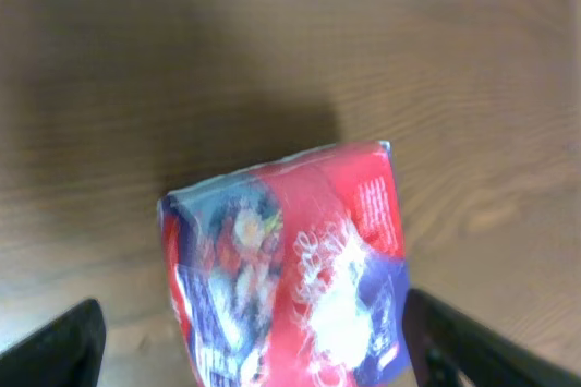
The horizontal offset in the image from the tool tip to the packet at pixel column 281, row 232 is 1.6 centimeters right.
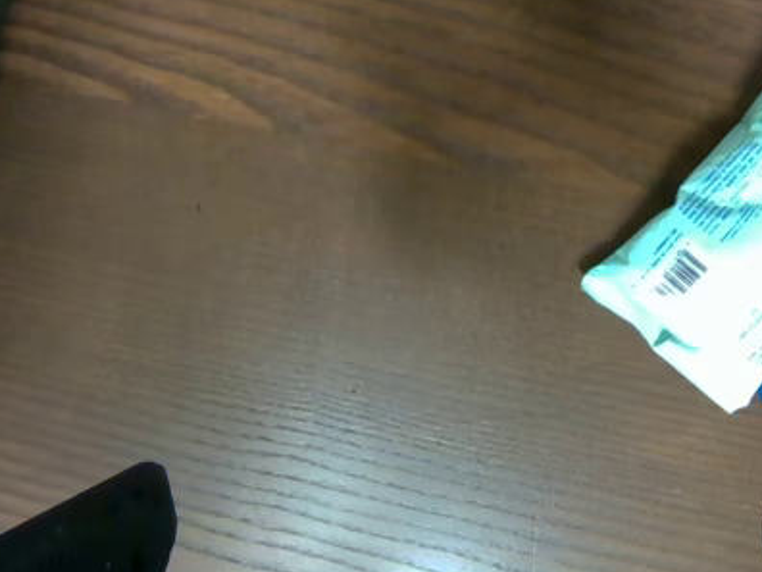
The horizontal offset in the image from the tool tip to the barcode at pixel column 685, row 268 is 8.5 centimeters right.
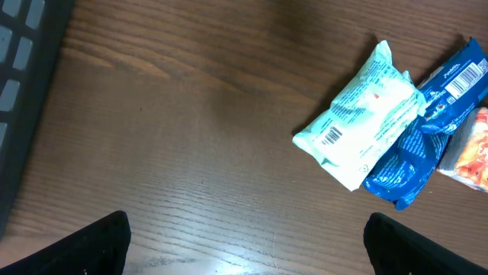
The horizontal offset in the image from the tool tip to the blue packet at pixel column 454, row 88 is 20.4 centimeters right.
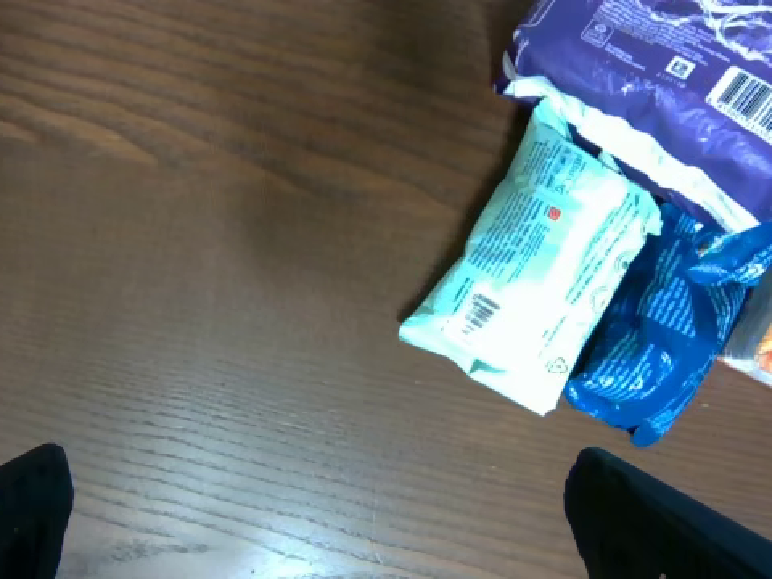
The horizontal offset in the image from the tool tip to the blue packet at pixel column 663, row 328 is 16.0 centimeters right.
